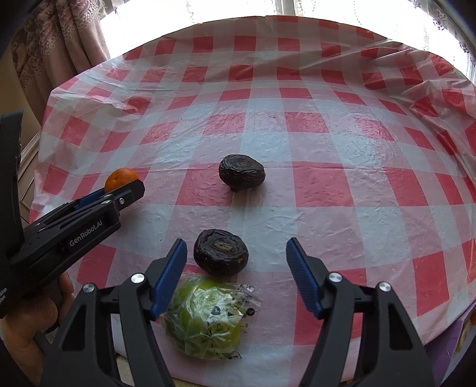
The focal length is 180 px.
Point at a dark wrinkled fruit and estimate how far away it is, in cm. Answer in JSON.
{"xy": [220, 253], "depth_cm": 11.0}
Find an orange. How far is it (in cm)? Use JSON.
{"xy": [121, 176], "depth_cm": 15.1}
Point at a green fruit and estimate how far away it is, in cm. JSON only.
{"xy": [202, 319], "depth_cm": 7.9}
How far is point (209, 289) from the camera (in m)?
0.10
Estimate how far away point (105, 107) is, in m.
0.29
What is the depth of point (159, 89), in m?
0.36
